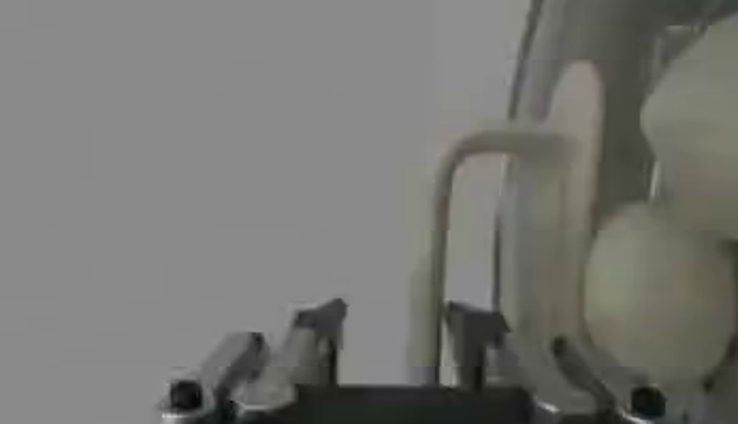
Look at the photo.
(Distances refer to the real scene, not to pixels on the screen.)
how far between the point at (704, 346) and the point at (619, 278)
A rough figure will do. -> I'd say 4 cm.
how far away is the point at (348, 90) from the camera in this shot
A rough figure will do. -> I'd estimate 49 cm.
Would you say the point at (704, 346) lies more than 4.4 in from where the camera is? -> yes
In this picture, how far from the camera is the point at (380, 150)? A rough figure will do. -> Close to 50 cm.
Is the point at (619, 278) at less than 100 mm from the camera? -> no
